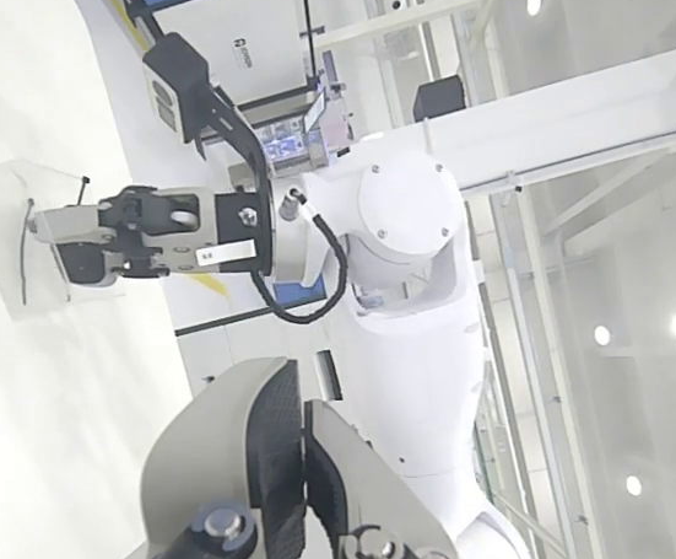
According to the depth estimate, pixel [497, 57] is 4.57 m from the camera.
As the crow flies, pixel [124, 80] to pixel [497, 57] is 3.18 m.
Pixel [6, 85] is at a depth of 0.44 m.
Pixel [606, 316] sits 4.19 m from the camera.
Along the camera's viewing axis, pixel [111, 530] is 0.39 m out.
